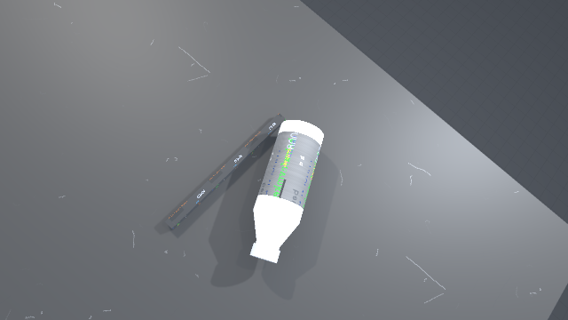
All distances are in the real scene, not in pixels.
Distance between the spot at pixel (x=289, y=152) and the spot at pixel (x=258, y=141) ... 0.06m
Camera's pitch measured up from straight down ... 19 deg
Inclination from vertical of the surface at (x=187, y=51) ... 90 deg
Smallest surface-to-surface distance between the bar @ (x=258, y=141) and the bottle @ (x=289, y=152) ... 0.01m
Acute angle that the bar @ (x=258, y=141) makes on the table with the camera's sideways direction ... 48 deg
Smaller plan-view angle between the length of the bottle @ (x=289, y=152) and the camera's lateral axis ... 73 deg
